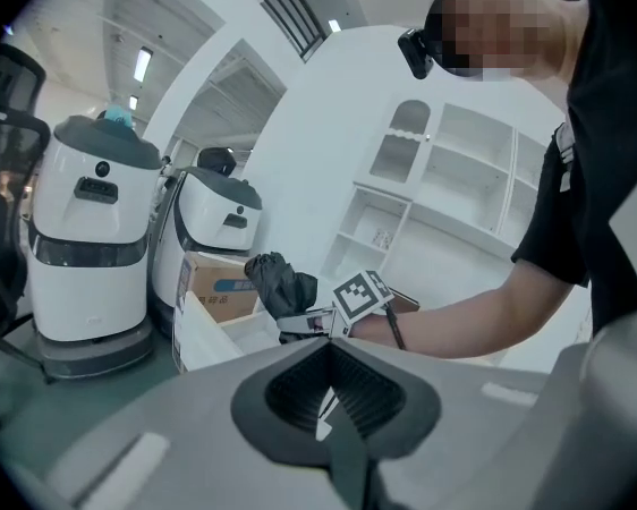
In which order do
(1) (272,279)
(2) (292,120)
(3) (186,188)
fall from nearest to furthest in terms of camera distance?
(1) (272,279) < (3) (186,188) < (2) (292,120)

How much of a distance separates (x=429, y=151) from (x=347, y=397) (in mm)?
909

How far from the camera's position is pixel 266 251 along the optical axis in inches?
52.65

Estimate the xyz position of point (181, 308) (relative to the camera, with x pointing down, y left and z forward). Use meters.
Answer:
(0.240, 0.609, 0.635)

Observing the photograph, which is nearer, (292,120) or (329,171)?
(329,171)

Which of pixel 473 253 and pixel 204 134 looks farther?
pixel 204 134

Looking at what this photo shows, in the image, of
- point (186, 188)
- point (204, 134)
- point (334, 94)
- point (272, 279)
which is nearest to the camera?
point (272, 279)

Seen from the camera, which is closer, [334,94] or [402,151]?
[402,151]

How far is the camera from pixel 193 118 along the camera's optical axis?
303.8 centimetres

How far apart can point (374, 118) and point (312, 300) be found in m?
1.32

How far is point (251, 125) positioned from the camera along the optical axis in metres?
2.91

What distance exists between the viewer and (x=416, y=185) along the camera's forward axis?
642 millimetres

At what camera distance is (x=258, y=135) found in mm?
3260

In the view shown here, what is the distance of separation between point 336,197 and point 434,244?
2.179 feet

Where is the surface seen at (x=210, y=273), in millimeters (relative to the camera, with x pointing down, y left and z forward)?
(78, 450, 648)

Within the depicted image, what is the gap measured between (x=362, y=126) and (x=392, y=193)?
73.0cm

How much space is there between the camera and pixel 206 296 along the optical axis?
66.5 centimetres

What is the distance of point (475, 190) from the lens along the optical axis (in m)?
0.70

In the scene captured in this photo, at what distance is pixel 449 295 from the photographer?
0.75 m

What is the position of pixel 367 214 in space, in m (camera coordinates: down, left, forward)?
(-0.243, -0.295, 0.986)

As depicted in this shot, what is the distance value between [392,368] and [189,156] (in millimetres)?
7392

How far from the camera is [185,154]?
4.57 meters

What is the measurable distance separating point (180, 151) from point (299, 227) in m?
6.48
